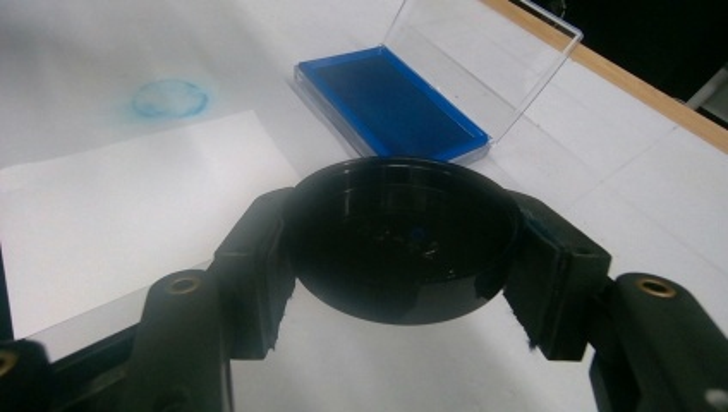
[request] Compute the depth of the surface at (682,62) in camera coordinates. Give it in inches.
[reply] The camera is 52.3 in from the surface at (682,62).
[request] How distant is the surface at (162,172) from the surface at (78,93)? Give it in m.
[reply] approx 0.099 m
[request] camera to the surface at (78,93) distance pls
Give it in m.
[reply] About 0.253 m.
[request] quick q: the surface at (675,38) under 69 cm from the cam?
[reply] no
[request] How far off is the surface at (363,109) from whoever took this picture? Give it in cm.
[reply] Roughly 26.7 cm.
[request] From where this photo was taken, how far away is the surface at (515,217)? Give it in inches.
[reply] That's 3.7 in.
